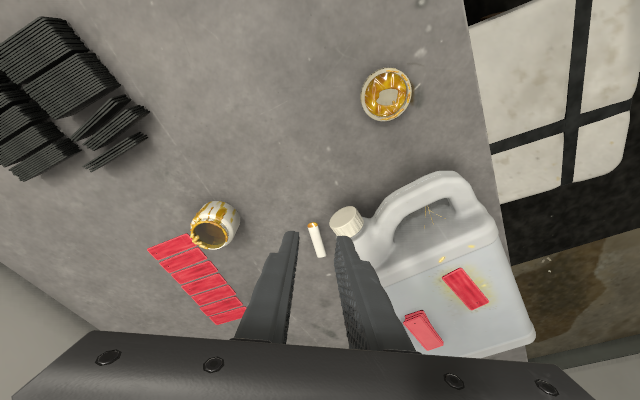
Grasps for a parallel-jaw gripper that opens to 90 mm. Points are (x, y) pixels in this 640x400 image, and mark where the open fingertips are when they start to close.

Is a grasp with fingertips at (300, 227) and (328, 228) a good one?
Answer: Yes

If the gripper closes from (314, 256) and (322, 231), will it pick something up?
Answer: No

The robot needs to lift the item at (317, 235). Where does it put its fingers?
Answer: [[306, 240], [329, 236]]

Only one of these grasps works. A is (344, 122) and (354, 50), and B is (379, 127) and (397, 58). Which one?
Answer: B

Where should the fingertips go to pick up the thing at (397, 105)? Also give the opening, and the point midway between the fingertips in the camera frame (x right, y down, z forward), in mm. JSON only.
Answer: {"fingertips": [[363, 123], [407, 61]], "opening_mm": 83, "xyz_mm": [78, -128, 319]}

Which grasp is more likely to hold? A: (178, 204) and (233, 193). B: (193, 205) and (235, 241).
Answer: B

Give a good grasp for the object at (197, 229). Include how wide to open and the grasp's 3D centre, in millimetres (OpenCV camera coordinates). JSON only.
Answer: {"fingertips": [[190, 209], [242, 235]], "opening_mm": 83, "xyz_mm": [-154, 34, 393]}

